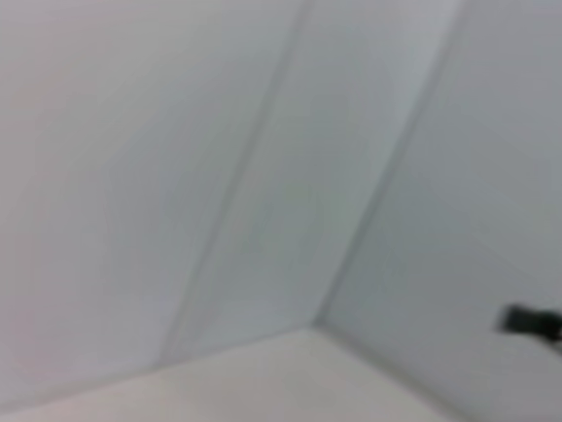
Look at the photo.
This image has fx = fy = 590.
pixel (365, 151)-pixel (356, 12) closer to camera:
Pixel (356, 12)
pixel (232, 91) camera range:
20.9 inches
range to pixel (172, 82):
18.2 inches
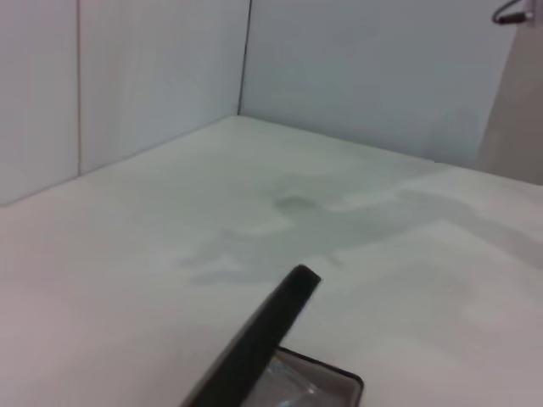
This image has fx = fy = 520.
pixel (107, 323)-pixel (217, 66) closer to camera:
Pixel (107, 323)
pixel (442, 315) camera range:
15.8 inches
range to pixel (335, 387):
12.3 inches
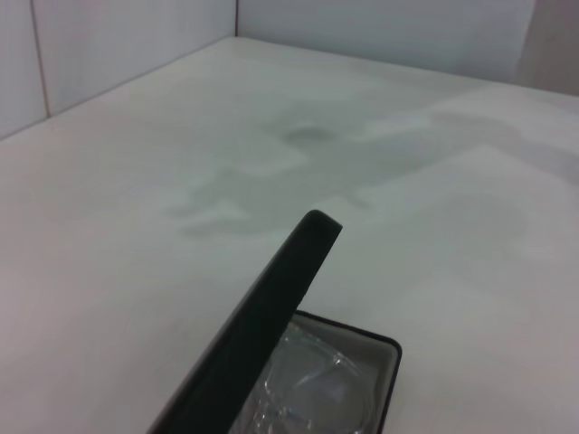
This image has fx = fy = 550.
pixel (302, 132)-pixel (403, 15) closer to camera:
Pixel (302, 132)
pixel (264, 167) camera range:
17.5 inches
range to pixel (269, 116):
21.3 inches
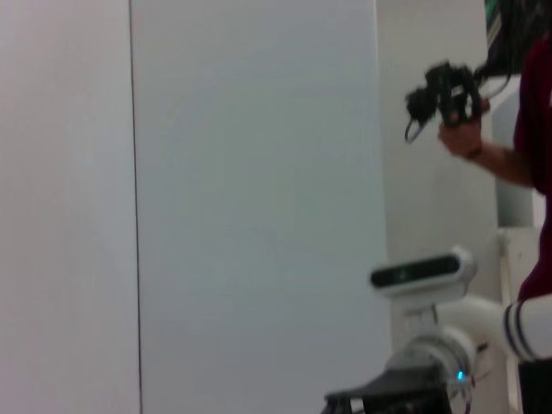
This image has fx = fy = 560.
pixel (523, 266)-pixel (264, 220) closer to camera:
Pixel (264, 220)
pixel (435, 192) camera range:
68.2 inches
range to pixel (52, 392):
26.3 inches
